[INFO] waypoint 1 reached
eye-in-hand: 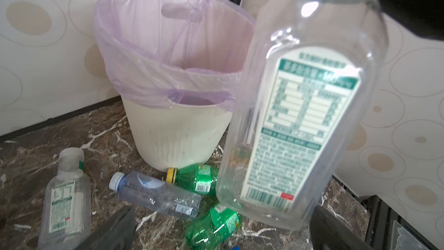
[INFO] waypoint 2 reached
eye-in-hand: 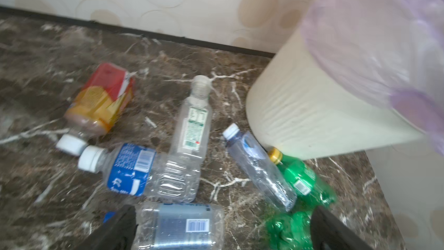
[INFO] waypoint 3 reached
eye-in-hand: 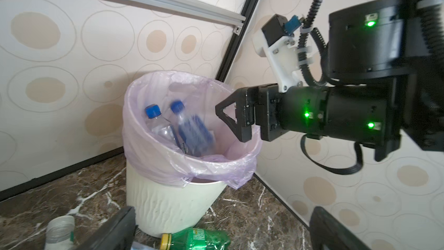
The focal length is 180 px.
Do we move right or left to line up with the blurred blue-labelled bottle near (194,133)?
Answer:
left
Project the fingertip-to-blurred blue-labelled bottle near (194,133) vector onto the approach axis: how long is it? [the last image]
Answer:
30.2 centimetres
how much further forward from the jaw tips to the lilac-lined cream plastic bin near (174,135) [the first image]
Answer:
19.5 centimetres
